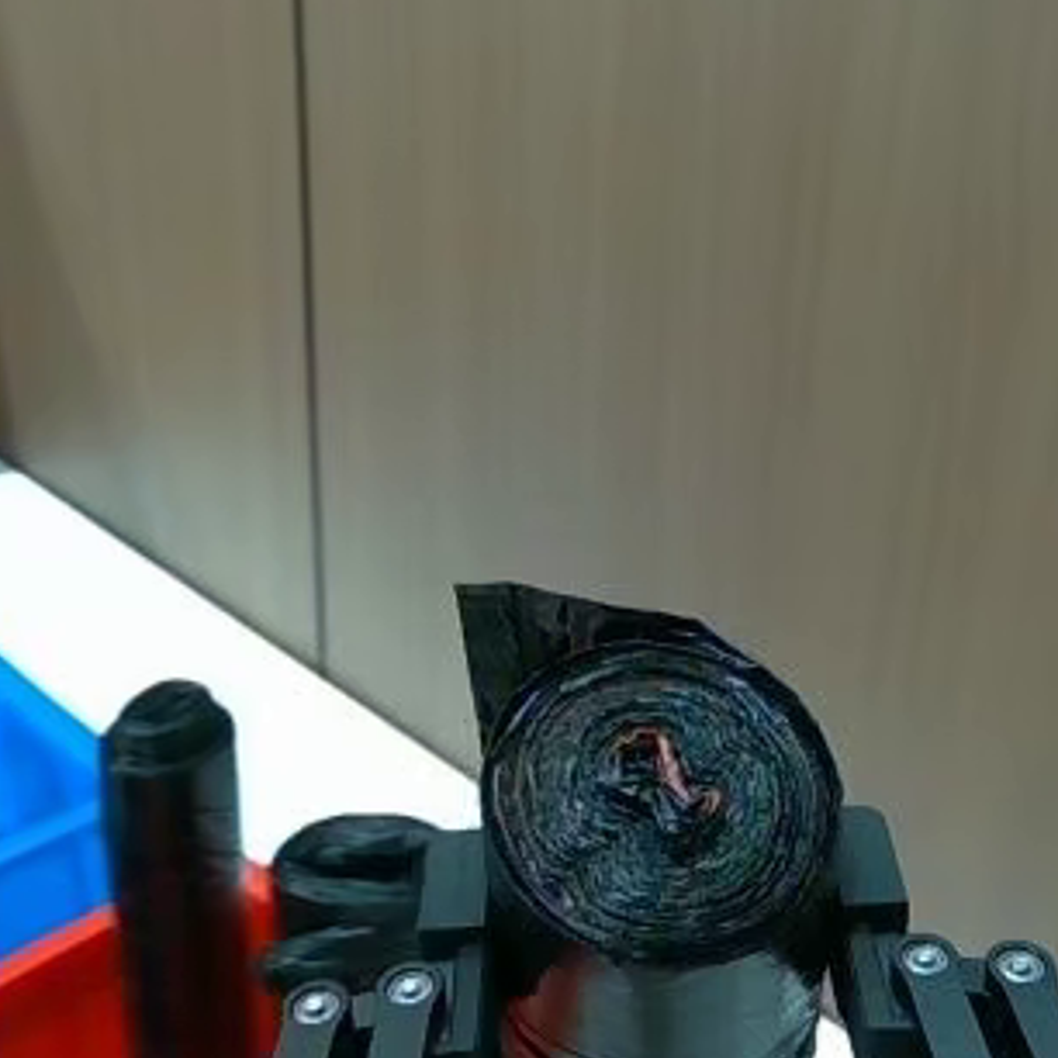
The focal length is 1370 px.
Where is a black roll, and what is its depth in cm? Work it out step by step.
Position in the image: (167, 752)
Opposite edges: (117, 923), (242, 914)
Size in pixels = sqrt((242 - 117)^2 + (923 - 914)^2) = 125 px
Physical size: about 3.6 cm
Distance = focal length * physical size / size in pixels = 1370 * 3.6 / 125 = 39.5 cm
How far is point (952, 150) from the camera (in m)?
0.387
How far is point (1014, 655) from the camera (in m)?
0.415
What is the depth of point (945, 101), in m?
0.385
